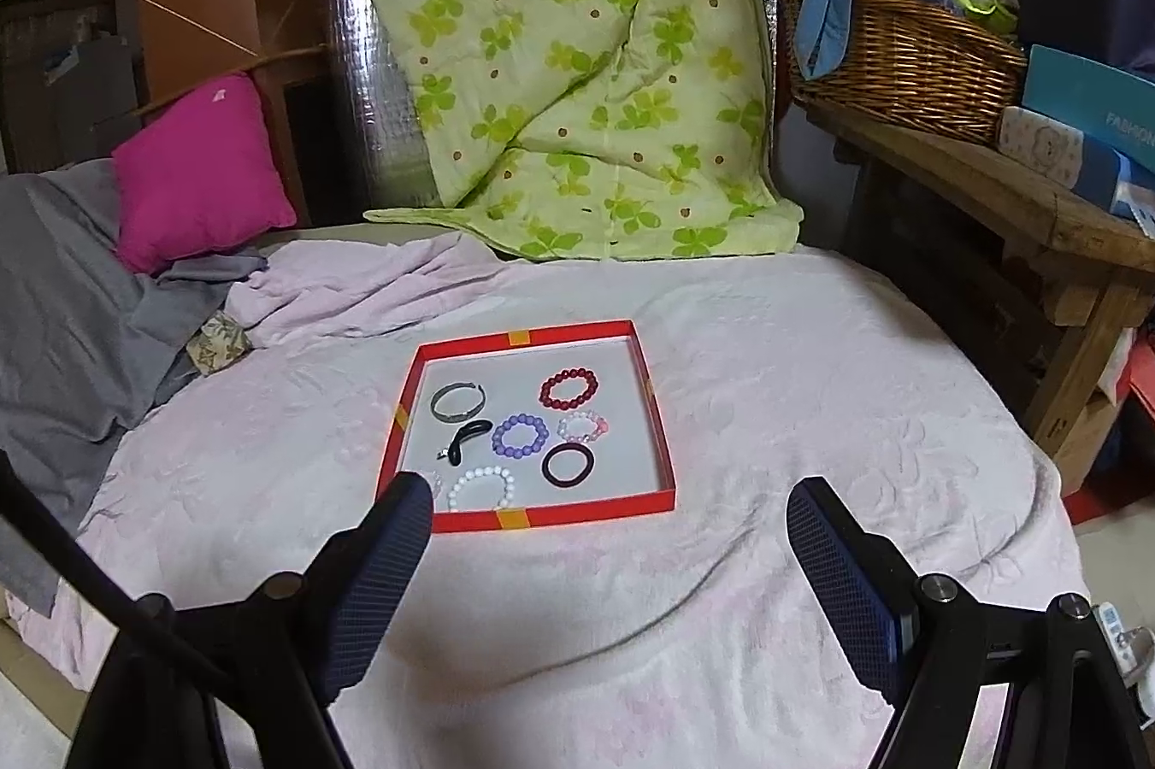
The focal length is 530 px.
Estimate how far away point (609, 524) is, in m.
0.427
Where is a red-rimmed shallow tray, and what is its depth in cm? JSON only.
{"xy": [651, 428], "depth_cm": 51.8}
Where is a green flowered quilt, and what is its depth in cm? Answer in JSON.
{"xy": [572, 15], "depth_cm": 90.1}
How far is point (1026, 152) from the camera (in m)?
0.558
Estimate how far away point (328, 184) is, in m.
1.097
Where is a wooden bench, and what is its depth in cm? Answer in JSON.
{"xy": [1051, 212], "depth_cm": 37.4}
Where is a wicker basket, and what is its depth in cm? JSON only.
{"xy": [905, 67], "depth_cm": 62.9}
